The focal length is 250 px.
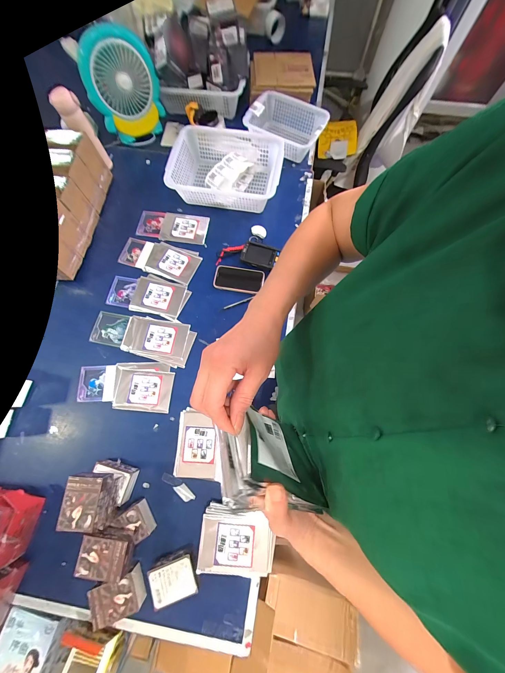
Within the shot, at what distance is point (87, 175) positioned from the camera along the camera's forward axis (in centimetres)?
79.1

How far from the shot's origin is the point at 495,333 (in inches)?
5.69

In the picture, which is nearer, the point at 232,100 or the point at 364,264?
the point at 364,264

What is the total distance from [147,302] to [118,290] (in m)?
0.112

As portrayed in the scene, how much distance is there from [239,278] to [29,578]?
35.74 inches

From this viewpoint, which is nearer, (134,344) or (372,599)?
(372,599)

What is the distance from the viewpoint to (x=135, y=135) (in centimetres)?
97.5

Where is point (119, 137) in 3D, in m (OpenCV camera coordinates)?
(-0.513, -0.770, 0.955)

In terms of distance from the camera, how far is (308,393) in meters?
0.313

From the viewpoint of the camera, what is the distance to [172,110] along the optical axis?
0.988m

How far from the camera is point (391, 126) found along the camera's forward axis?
104.2 cm

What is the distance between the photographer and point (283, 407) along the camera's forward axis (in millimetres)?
409

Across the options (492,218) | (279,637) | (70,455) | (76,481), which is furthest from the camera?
(279,637)

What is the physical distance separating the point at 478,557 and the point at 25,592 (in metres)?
0.896

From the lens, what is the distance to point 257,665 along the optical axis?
0.761 m

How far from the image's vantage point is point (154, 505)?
61.2 cm

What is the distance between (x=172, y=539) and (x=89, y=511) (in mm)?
219

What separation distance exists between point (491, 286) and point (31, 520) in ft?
2.985

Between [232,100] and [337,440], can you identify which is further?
[232,100]

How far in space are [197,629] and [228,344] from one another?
716 mm

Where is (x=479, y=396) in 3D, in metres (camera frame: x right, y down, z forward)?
(0.134, 0.036, 0.146)

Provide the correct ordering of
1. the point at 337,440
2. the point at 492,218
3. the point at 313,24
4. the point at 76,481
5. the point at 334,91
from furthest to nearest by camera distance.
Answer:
the point at 334,91
the point at 313,24
the point at 76,481
the point at 337,440
the point at 492,218

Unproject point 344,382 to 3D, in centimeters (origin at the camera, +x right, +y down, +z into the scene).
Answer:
(8.9, 4.5, 23.9)
